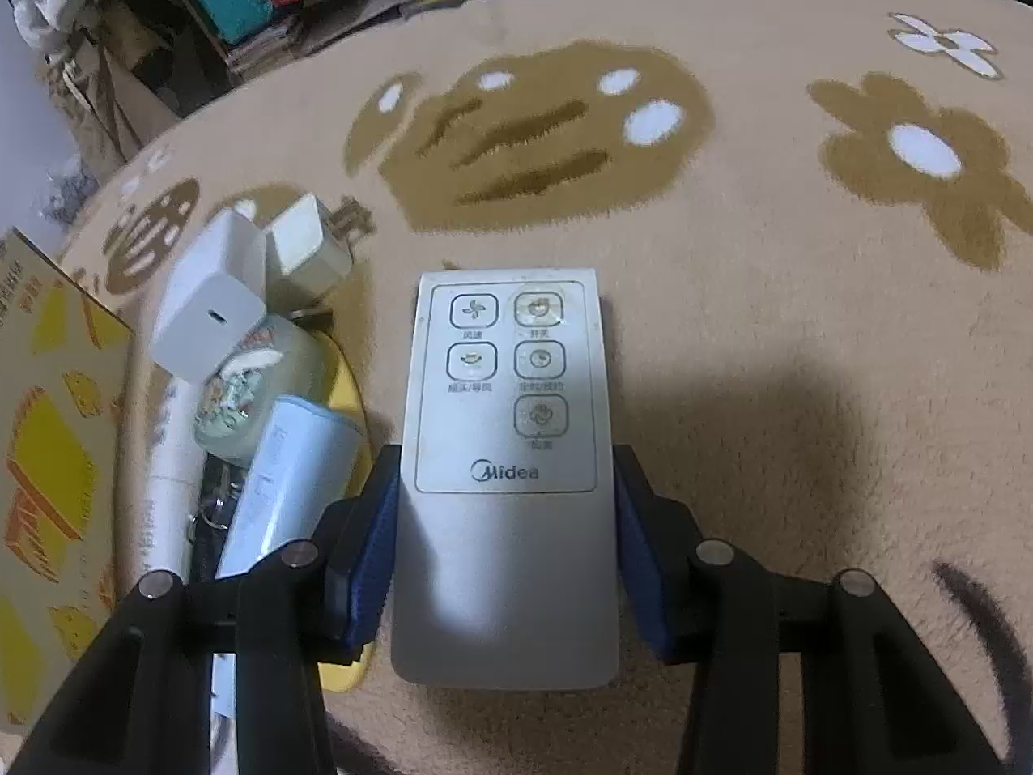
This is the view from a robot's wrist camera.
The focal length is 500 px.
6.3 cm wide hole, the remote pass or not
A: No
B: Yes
B
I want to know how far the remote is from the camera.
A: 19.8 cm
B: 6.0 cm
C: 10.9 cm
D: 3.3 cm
C
